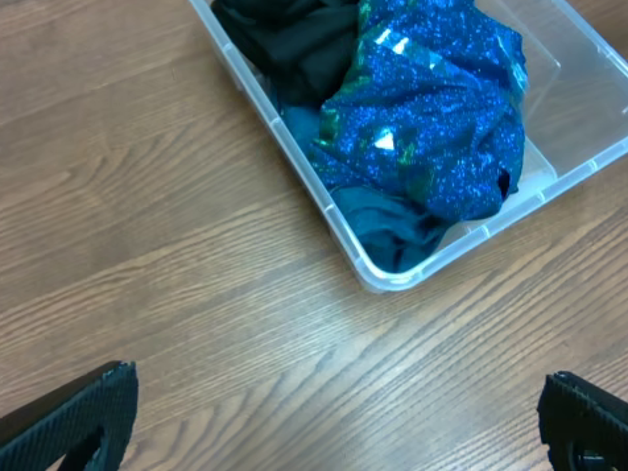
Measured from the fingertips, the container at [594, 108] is 38.6 cm away.
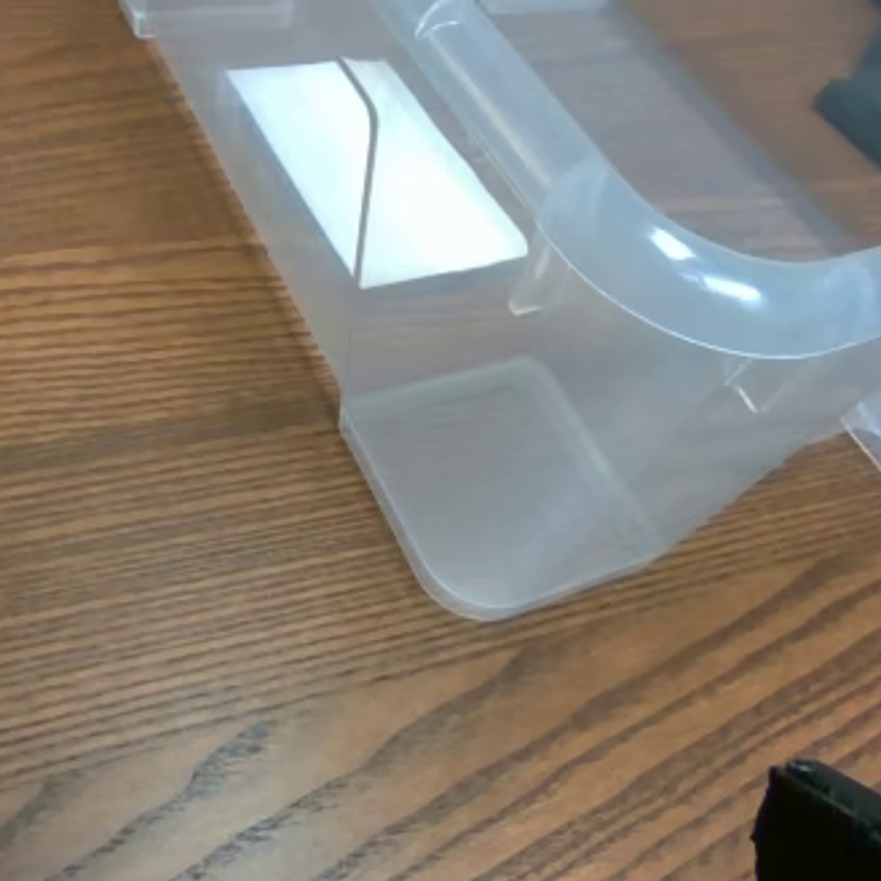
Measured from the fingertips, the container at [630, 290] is 9.5 cm away.
